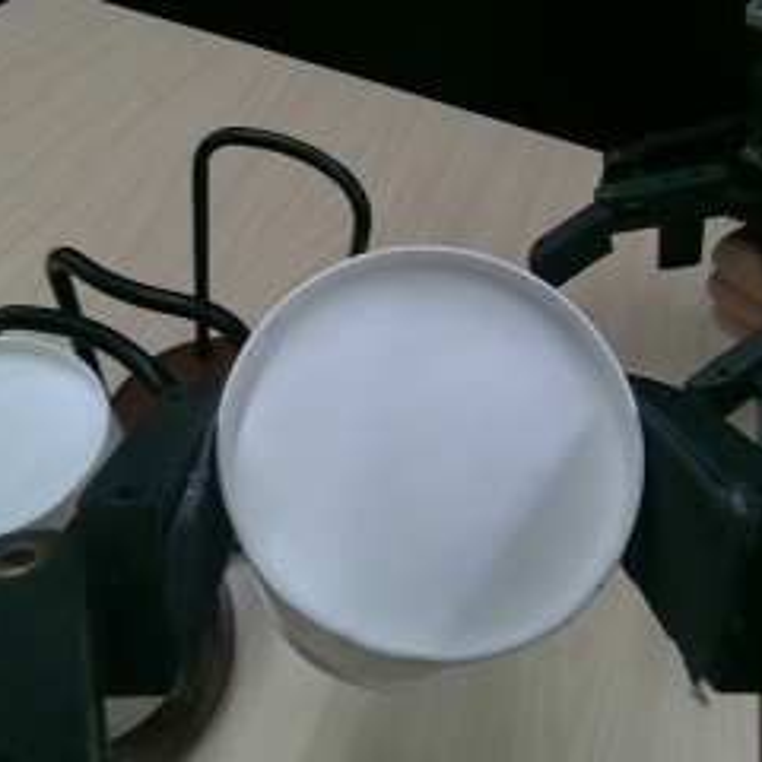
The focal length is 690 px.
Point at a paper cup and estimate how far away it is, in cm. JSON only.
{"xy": [430, 433], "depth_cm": 8.4}
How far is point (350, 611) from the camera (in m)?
0.078
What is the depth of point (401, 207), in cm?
43.3
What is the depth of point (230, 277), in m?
0.376
